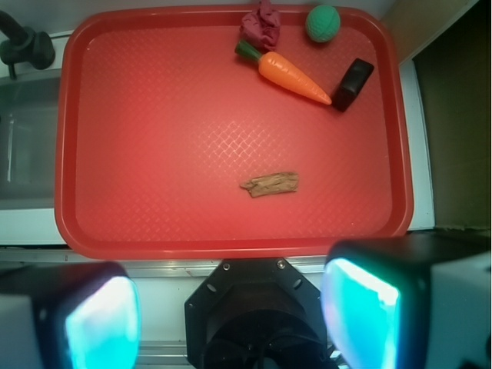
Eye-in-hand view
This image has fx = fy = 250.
Measure how far the carrot seen at (x=290, y=77) and the black box seen at (x=353, y=84) are from each other. (Unit: cm) -> 6.8 centimetres
what is distance of the black box to the camera
(Unit: cm) -> 25.7 centimetres
What does the black box measure across, in cm? -> 2.2 centimetres
Along whichever side is longest, how long is the black box, in cm? -> 5.6 centimetres
